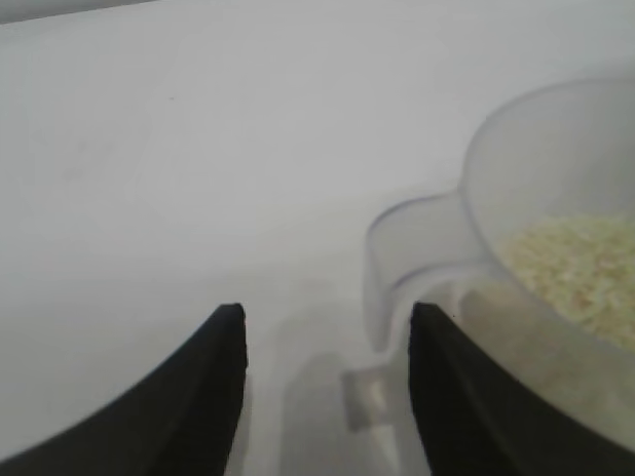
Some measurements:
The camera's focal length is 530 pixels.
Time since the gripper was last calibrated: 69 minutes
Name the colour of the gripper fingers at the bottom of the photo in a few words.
Black
Could you estimate how far the surface at (593, 292) is from the camera? Roughly is fine. Use a full sentence.
Along the camera's viewing axis, the surface at (593, 292) is 13 centimeters out.
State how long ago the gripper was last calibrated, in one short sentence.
The gripper was last calibrated 69 minutes ago.
Range to the surface at (625, 108)? Roughly is fine. Use a full sentence.
The distance from the camera to the surface at (625, 108) is 23 centimeters.
Can you tell me whether the rice at (589, 277) or the surface at (366, 49) is closer to the camera? Use a full sentence.
From the camera's viewpoint, the closer of the rice at (589, 277) and the surface at (366, 49) is the rice at (589, 277).
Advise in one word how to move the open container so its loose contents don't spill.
Slowly
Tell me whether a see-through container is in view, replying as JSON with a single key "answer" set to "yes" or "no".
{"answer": "yes"}
